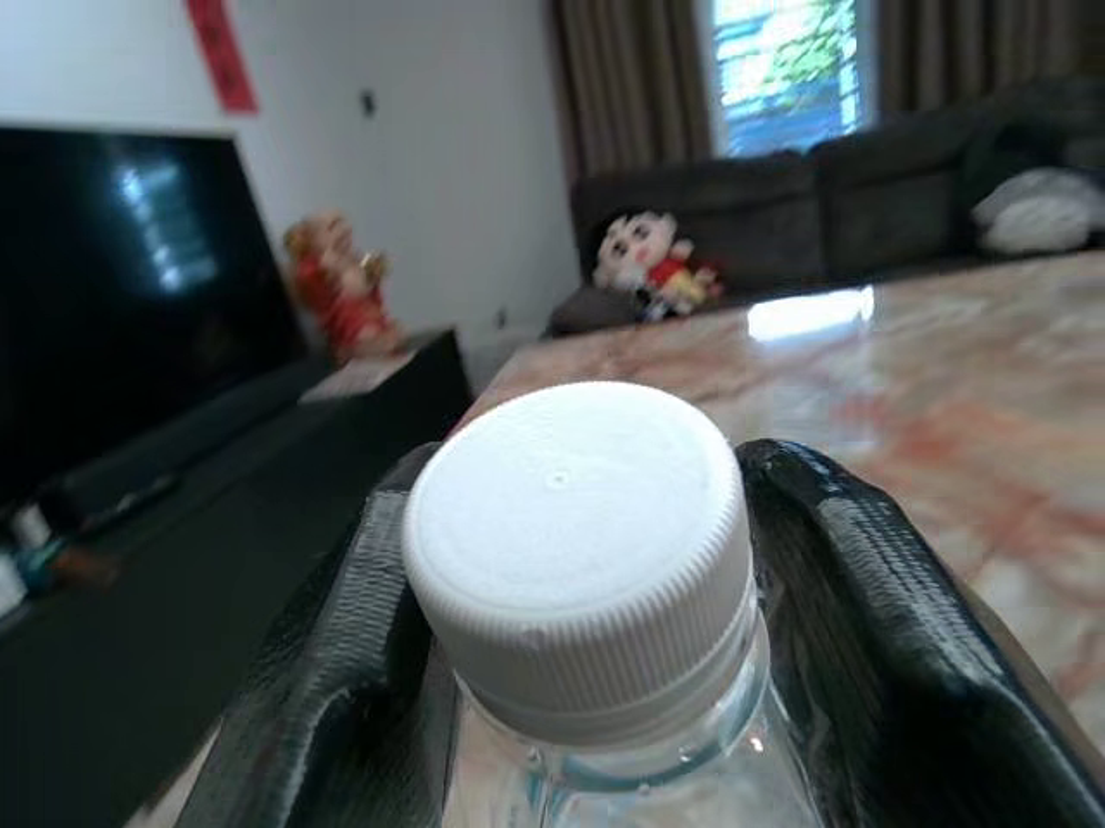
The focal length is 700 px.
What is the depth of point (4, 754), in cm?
78.3
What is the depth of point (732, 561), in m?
0.065
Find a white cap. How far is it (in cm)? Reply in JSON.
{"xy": [577, 525], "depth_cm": 6.5}
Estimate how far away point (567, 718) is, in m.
0.064
